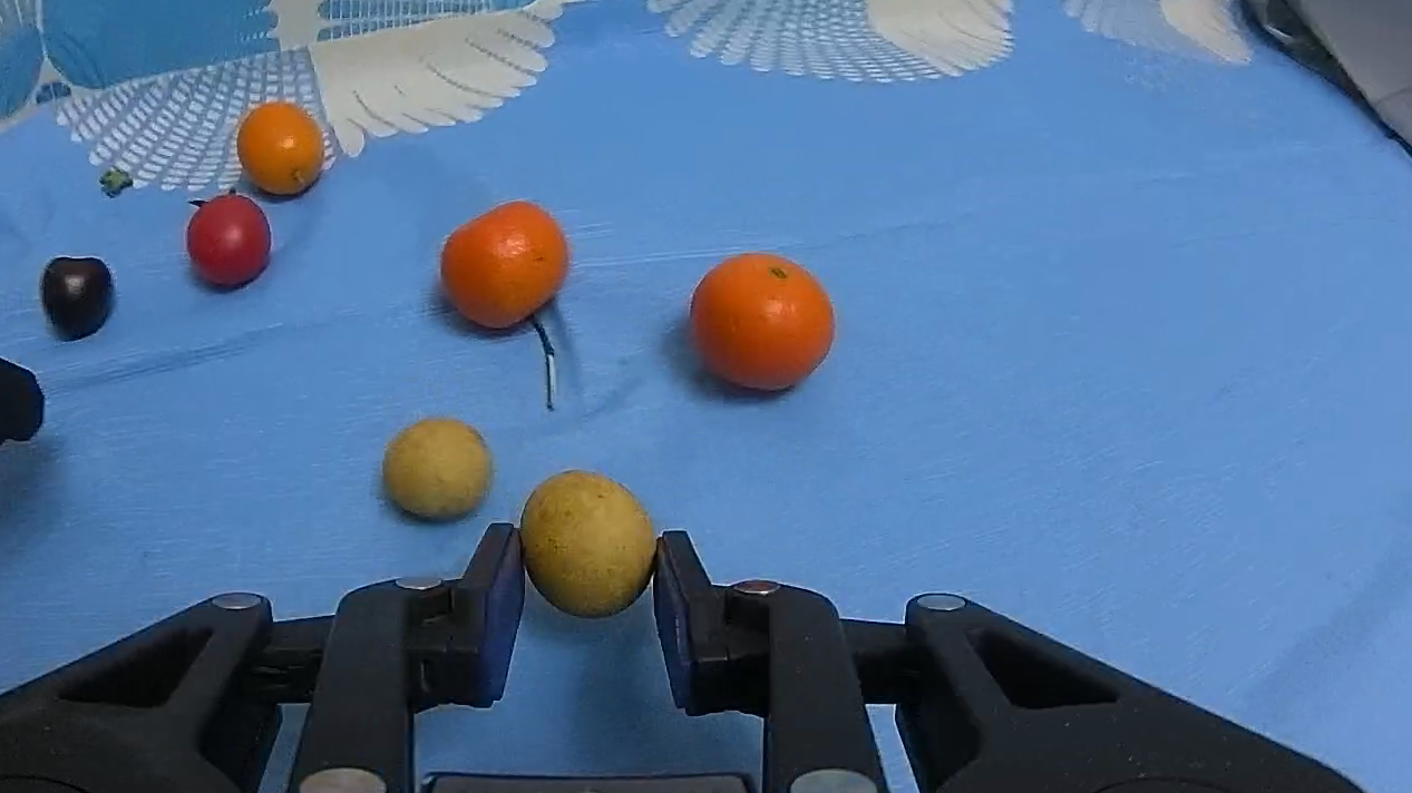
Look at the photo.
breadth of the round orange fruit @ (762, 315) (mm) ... 38
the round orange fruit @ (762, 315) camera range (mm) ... 208
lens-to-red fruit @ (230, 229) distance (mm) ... 258
